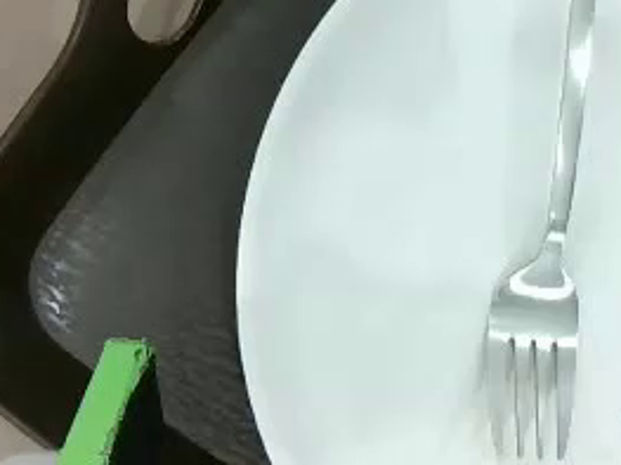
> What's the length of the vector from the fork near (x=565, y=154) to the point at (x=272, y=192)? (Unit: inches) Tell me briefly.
Estimated: 3.2 inches.
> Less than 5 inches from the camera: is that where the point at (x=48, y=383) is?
No
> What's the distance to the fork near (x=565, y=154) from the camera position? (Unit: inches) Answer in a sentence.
That's 8.9 inches.
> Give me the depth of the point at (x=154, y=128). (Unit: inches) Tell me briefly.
9.4 inches.
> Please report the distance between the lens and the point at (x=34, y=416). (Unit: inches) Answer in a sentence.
I'd estimate 8.4 inches.
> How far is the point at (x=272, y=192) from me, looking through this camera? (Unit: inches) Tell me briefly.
Maybe 8.6 inches.
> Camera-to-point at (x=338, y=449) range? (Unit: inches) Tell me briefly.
8.8 inches or so.
